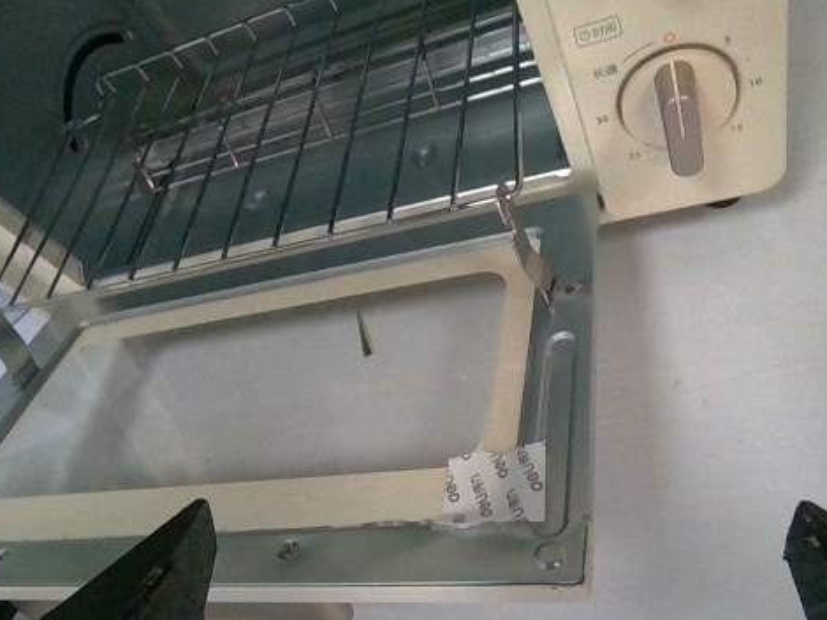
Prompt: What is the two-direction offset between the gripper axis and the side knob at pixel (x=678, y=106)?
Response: To center the side knob at pixel (x=678, y=106) on the tool axis, the gripper moves 7 centimetres to the right and 3 centimetres up.

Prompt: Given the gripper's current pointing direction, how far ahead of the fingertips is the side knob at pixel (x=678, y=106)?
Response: To be level with the side knob at pixel (x=678, y=106), the gripper must still advance 14 centimetres.

